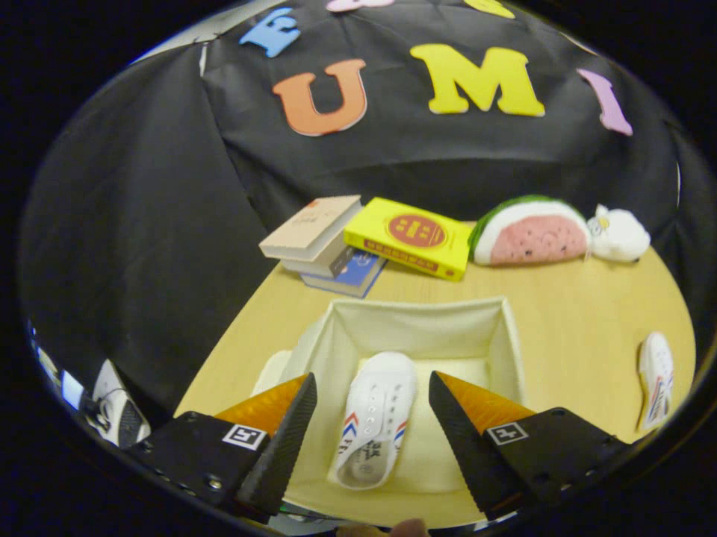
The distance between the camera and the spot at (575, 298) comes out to 31.8 centimeters.
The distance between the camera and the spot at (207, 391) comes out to 34.8 centimeters.
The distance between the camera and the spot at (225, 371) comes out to 38.7 centimeters.
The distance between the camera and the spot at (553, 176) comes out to 49.3 centimeters.
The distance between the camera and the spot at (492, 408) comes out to 8.4 centimeters.
